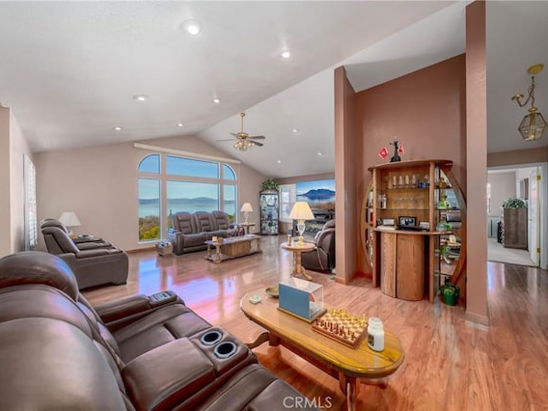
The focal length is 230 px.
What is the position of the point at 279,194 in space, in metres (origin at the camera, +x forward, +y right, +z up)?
(10.18, 0.24, 0.48)

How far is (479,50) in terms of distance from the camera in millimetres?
2475

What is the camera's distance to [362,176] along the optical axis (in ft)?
13.7

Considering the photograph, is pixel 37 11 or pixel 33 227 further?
pixel 33 227

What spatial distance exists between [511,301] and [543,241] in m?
2.47

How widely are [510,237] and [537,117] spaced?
517cm

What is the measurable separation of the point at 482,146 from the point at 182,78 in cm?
349

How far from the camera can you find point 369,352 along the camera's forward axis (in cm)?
139

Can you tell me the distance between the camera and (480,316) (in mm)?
2507

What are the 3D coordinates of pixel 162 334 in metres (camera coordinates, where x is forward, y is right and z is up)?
(1.60, -0.76, -0.88)

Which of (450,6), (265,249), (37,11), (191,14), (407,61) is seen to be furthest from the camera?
(265,249)

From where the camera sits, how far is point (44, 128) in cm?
375

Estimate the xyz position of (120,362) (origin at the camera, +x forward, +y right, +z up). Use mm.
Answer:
(1199, -787, -803)

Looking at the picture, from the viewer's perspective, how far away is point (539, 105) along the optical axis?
360 cm

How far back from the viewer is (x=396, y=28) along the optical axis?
2.69 metres

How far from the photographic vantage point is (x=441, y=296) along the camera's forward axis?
3.20 m

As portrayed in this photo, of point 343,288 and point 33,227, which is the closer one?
point 343,288

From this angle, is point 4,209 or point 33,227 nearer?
point 4,209

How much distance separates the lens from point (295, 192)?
9801mm

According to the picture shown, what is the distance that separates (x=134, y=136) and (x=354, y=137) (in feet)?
16.4

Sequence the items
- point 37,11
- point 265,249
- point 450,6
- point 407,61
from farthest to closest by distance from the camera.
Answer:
point 265,249 → point 407,61 → point 450,6 → point 37,11

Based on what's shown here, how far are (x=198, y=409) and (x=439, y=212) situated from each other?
3671 millimetres

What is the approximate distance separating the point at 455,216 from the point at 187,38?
12.8 ft
